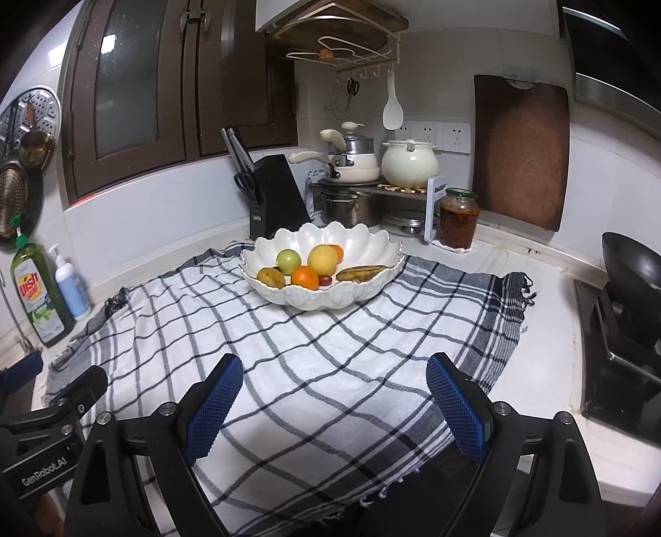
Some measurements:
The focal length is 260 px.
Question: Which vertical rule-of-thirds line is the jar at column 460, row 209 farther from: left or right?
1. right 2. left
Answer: 2

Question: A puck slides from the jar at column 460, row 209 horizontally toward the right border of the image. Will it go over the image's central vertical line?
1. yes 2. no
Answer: 2

